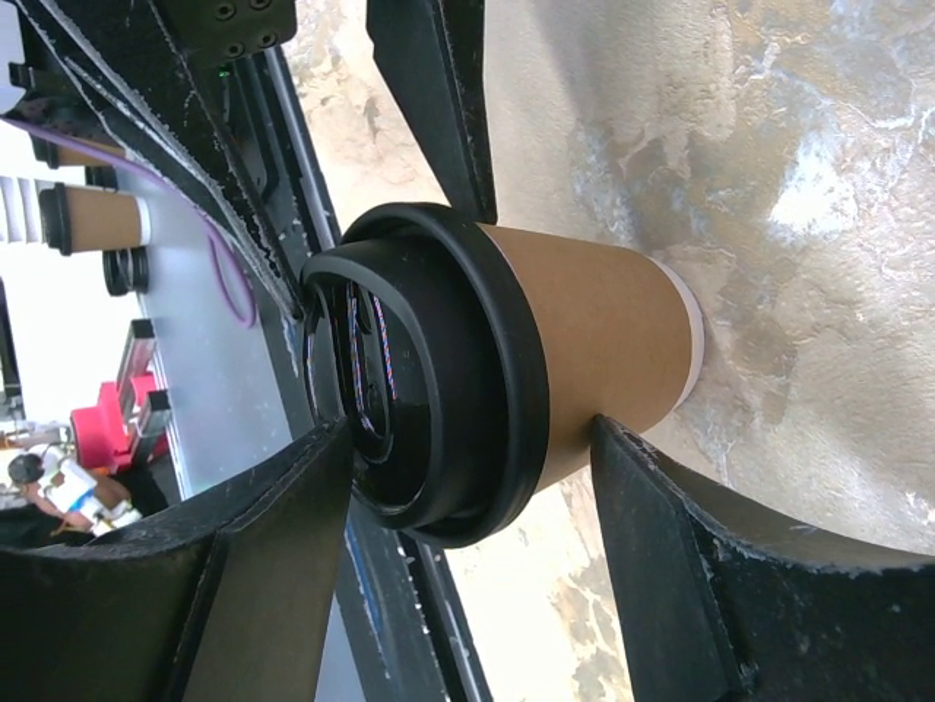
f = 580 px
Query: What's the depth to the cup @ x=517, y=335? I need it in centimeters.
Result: 11.7 centimeters
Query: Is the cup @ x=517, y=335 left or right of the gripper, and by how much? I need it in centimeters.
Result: Right by 0.9 centimeters
